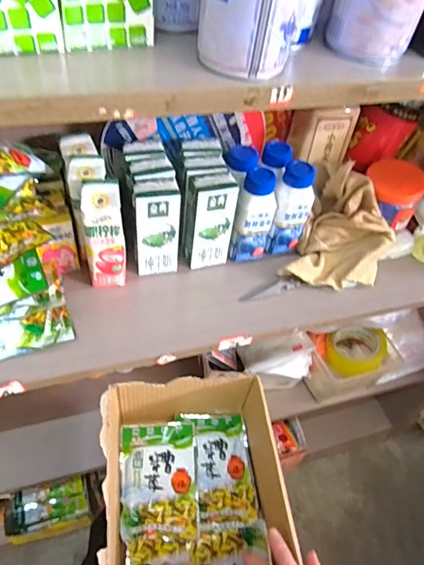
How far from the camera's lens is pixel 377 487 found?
1151 millimetres

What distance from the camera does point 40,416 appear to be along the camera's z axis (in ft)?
2.455

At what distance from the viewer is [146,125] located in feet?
1.817

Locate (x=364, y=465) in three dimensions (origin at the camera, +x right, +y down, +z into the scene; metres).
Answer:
(0.439, 0.530, 1.209)

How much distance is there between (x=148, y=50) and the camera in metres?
0.314

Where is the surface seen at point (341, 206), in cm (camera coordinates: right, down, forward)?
(19.2, -11.2, 63.5)

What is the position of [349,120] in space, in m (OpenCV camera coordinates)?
(0.195, -0.231, 0.616)

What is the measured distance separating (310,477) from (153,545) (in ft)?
2.396

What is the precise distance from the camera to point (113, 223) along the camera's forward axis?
48.1 centimetres

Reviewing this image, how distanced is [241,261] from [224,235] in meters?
0.061

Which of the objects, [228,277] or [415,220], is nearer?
[228,277]

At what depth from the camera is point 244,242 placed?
1.939ft

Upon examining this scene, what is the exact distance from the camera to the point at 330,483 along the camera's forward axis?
1.127 meters

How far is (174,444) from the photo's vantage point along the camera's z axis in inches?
23.34

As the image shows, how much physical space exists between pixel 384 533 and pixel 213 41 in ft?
3.895

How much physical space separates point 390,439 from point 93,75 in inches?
51.66

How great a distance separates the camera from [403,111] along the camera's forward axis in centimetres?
62.8

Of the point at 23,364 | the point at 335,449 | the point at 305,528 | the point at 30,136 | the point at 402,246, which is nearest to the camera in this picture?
the point at 23,364

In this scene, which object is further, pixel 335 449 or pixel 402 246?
pixel 335 449

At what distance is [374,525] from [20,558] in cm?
86.5

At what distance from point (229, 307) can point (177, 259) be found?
0.327 ft

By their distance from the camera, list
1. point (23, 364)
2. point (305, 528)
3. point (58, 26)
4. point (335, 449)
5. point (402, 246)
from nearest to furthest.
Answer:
point (58, 26)
point (23, 364)
point (402, 246)
point (305, 528)
point (335, 449)

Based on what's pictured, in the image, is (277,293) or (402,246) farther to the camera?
(402,246)
